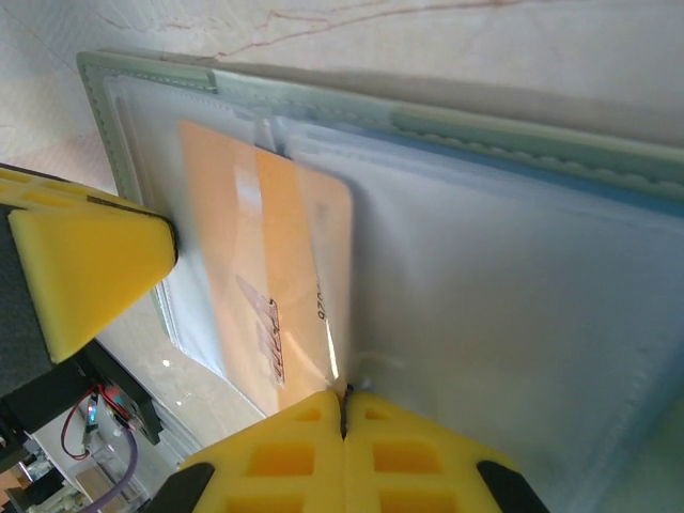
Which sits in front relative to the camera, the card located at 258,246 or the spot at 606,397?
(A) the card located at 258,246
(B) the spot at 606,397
(B) the spot at 606,397
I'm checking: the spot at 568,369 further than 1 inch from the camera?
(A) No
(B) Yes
(B) Yes
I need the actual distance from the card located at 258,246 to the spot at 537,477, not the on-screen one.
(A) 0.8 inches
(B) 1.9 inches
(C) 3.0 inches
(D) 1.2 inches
(C) 3.0 inches
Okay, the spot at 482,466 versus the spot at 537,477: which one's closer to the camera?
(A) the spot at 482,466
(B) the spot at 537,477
(A) the spot at 482,466
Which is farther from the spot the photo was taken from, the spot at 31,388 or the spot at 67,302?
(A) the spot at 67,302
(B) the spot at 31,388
(B) the spot at 31,388
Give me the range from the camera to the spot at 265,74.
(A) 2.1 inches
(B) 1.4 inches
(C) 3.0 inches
(C) 3.0 inches
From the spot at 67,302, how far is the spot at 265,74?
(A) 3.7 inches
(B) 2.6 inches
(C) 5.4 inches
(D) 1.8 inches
(B) 2.6 inches
